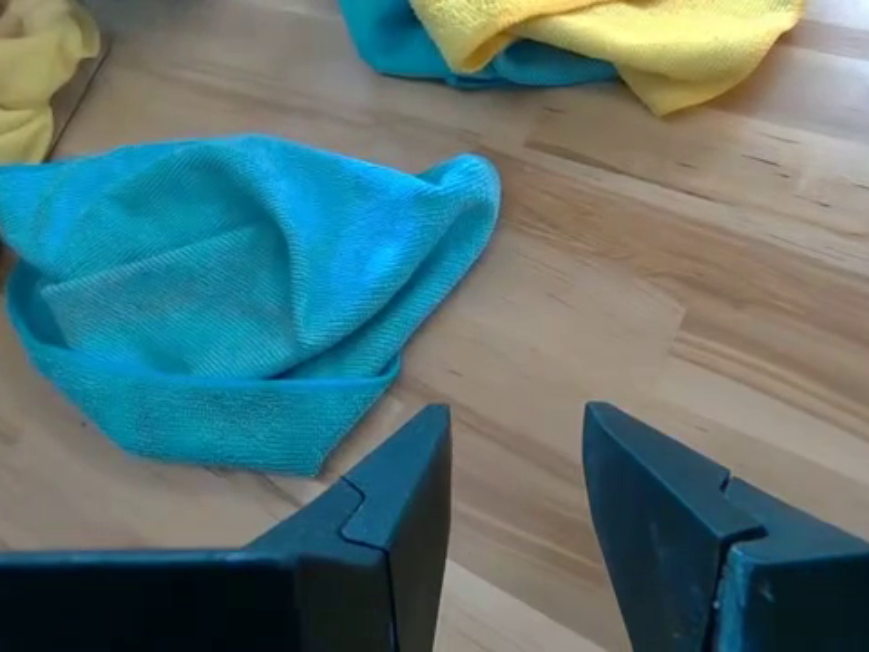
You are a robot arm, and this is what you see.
Q: With respect to the gripper, is the teal towel at (232, 288) located on the left or on the right?
A: Left
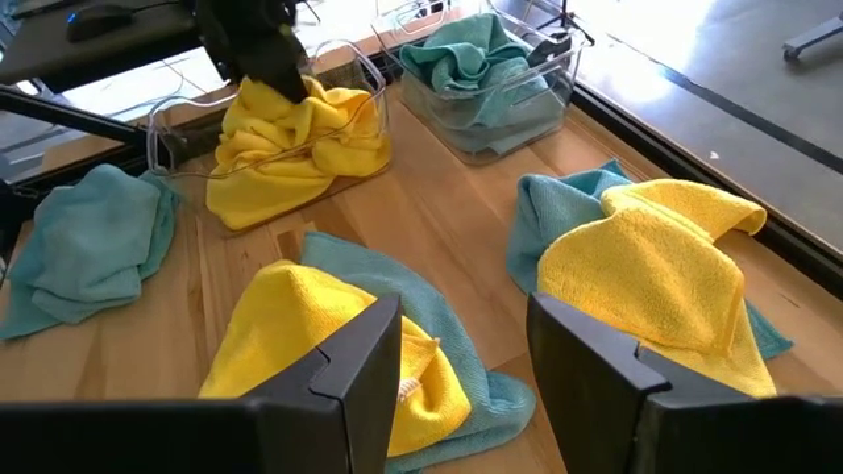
Q: With respect to the gripper, is the towel at (297, 132) located on the left or on the right?
A: Left
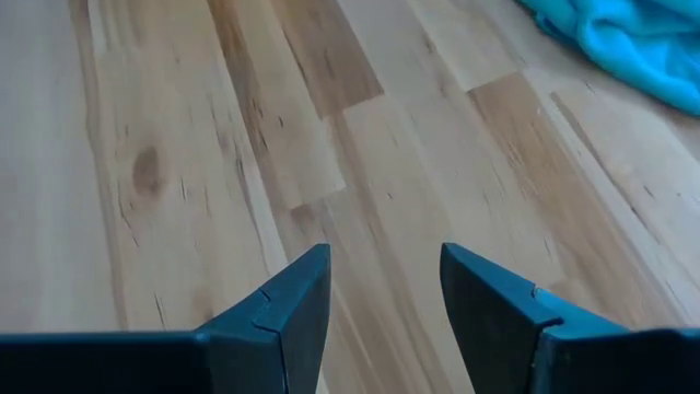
Q: With respect to the gripper, is the loose teal towel at (641, 44) located on the left or on the right?
A: Right
